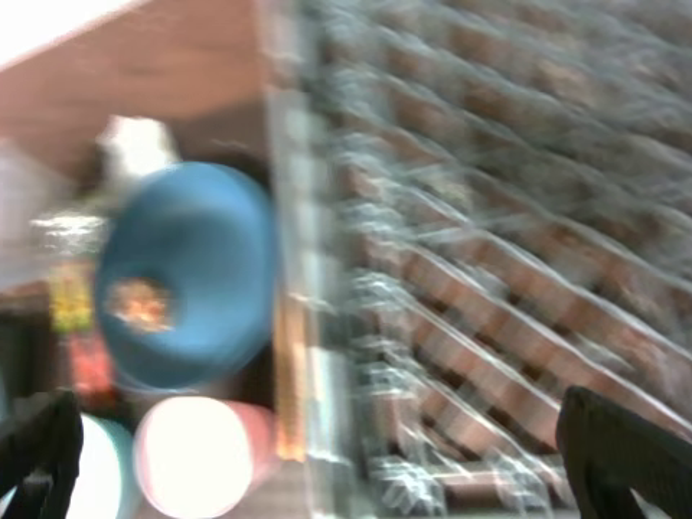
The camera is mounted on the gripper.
### Give the 3D distance separating the spot at pixel 332,327 and the spot at pixel 51,424. (Unit: millimeters) Roughly is fine. Answer in a sentence.
It comes to 244 mm.

### How far does the spot at pixel 169,411 lie from the point of view of this shot (millimeters)? Roughly is fine. Tell me briefly.
Close to 328 mm.

### Order the spot at pixel 558,404 and the spot at pixel 342,195 by distance to the camera: which is closest? Answer in a sentence.
The spot at pixel 558,404 is in front.

### Tell me which of the spot at pixel 3,408 and the spot at pixel 51,424 is more distant from the lens. Answer in a sentence.
That's the spot at pixel 3,408.

### Find the distance between the spot at pixel 332,327 and the camera. (Unit: millimeters) Roughly is fine. Tell me briefly.
Close to 321 mm.

